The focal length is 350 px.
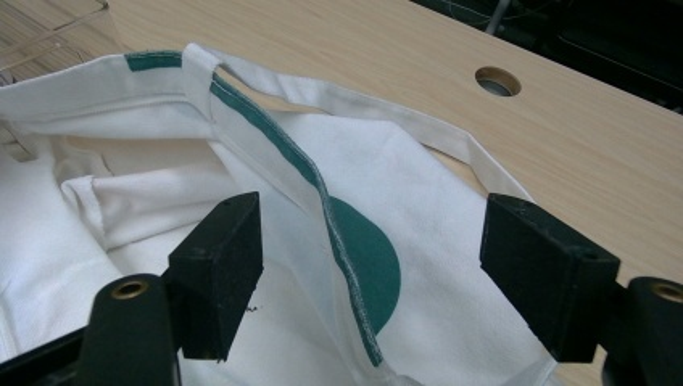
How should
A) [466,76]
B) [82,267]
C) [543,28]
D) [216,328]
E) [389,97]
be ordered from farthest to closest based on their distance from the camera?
[543,28], [466,76], [389,97], [82,267], [216,328]

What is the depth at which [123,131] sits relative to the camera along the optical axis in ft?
0.67

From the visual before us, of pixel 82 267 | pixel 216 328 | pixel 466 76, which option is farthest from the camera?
pixel 466 76

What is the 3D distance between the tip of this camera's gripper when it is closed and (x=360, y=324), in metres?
0.04

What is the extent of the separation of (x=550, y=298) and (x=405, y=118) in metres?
0.23

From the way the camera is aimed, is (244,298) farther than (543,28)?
No

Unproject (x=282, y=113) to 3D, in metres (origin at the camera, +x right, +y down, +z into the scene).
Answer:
(-0.039, -0.053, 0.233)

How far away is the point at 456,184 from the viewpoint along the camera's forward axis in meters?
0.21

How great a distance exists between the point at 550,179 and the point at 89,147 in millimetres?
365

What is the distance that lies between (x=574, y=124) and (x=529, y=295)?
1.105 feet

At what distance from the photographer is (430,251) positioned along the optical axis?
19.1cm

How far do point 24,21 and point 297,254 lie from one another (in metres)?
0.39

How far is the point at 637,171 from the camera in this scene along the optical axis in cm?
31.8

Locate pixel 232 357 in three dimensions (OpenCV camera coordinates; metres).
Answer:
(-0.060, 0.092, 0.193)

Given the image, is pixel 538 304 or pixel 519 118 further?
pixel 519 118

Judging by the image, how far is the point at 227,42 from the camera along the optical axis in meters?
0.36

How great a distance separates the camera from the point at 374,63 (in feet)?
1.20

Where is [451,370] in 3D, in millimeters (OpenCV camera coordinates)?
(52, 84, 163)

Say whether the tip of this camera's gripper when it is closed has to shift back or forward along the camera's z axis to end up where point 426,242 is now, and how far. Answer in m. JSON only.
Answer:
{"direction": "forward", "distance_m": 0.082}

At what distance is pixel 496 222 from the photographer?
0.09m

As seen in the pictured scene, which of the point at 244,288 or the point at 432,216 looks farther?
the point at 432,216

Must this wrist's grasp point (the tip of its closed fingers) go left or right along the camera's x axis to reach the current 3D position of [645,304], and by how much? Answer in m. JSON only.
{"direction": "right", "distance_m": 0.043}

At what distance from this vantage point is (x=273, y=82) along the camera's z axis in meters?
0.21

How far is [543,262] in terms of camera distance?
75 millimetres

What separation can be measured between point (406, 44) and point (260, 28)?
0.16 m

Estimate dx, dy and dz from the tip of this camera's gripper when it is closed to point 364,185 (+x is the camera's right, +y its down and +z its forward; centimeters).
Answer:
(0.6, -1.1, 10.1)
